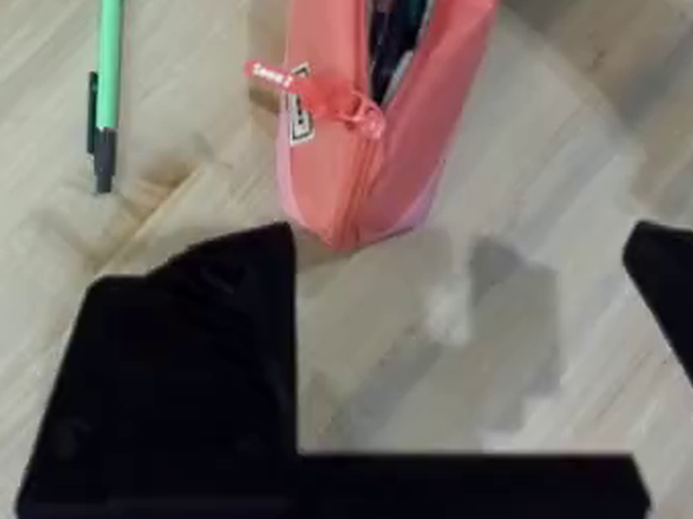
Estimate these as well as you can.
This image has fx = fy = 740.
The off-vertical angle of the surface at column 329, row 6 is 23°.
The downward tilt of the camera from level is 83°.
